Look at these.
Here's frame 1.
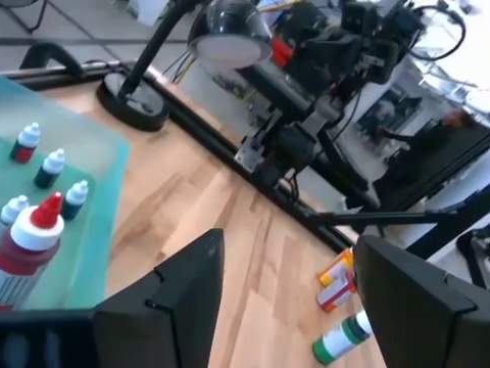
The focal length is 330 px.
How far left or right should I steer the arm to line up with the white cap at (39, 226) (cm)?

15.4 cm to the left

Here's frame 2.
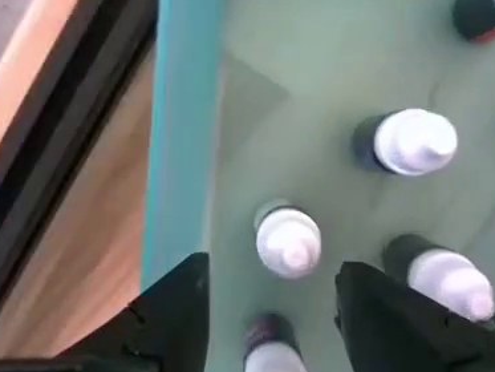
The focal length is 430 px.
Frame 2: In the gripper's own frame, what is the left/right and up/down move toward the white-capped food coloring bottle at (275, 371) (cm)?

0.1 cm to the left; 2.7 cm down

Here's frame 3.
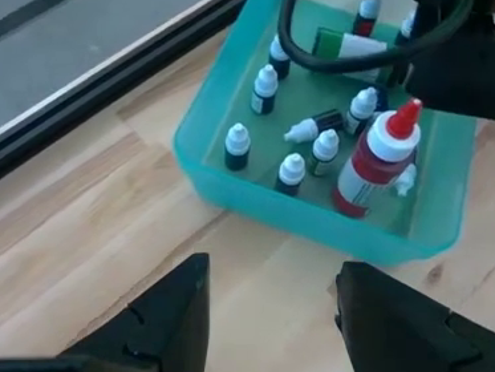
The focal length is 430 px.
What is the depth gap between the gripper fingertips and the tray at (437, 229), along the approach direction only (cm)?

~16.1 cm

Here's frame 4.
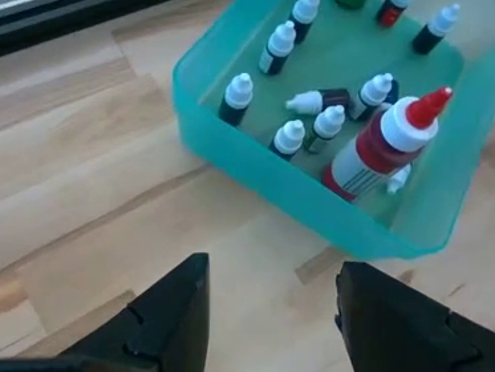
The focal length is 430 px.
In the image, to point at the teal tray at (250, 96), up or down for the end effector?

up

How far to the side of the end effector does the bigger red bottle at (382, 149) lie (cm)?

7.0 cm to the right

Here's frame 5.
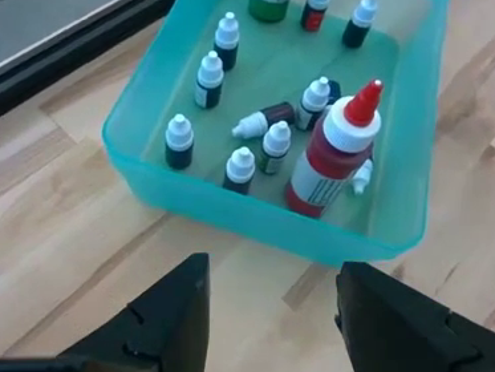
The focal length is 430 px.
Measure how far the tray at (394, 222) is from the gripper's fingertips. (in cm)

~18.2 cm

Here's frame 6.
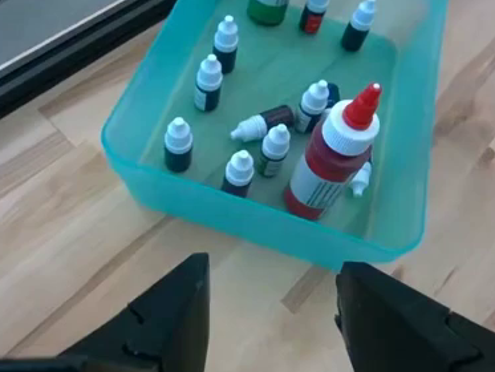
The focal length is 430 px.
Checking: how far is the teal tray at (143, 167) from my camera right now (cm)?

~23.2 cm

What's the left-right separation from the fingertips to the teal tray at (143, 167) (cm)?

6.2 cm to the left

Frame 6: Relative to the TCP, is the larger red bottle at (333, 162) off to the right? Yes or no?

yes

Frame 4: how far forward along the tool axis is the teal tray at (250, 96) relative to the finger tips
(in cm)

~19.5 cm

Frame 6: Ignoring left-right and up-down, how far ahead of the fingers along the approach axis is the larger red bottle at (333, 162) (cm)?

~13.2 cm

